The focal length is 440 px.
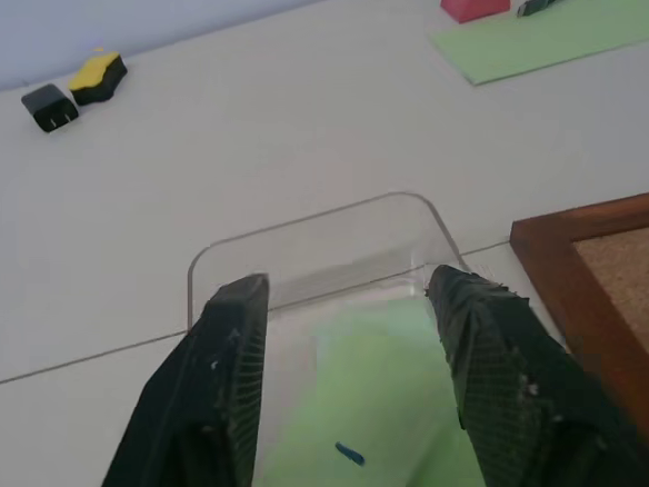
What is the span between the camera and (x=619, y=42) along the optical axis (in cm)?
35.5

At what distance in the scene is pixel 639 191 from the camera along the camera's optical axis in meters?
0.239

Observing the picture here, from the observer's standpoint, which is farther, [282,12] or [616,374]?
[282,12]

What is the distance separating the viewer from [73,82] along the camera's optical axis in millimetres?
458

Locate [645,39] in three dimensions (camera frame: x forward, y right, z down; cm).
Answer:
(35.2, 25.6, -16.3)

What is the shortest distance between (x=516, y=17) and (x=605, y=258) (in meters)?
0.321

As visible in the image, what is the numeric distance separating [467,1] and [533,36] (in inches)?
2.97

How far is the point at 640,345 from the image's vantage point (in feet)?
0.561

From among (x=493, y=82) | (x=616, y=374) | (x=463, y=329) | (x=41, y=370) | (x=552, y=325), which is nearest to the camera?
(x=463, y=329)

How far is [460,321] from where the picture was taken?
0.084 metres

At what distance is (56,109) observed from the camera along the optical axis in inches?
16.79

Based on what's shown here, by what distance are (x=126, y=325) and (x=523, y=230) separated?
0.716ft

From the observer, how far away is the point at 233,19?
54.5 cm

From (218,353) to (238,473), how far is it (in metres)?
0.019

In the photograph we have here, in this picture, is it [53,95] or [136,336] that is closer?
[136,336]

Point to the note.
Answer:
(378, 414)

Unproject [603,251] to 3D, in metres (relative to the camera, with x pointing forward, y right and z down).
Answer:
(0.204, 0.130, 0.004)

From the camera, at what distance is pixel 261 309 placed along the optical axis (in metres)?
0.089
